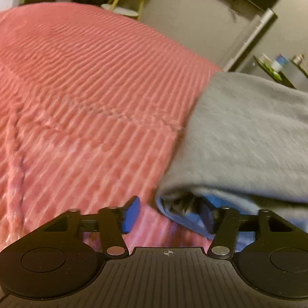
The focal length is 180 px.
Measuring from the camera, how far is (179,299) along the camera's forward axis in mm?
39

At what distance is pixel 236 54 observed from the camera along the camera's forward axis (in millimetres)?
1263

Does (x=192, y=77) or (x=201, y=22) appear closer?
(x=192, y=77)

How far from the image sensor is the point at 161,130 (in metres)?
0.23

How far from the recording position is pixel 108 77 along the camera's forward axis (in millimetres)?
253

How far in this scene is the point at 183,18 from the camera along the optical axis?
144.1cm

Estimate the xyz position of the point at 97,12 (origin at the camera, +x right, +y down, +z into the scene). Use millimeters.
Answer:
(-194, -458, 419)

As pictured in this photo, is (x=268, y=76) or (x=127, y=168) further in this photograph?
(x=268, y=76)

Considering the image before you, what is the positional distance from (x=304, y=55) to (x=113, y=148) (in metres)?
1.99

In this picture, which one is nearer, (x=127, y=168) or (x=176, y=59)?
(x=127, y=168)

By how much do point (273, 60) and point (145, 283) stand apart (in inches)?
76.43

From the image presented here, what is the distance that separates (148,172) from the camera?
0.629 feet

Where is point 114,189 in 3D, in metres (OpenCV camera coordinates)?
(-0.038, 0.033, 0.163)

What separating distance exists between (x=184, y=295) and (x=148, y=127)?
0.666 feet

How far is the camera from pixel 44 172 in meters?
0.14

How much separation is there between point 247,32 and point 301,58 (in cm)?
60.3

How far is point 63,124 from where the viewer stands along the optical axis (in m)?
0.17
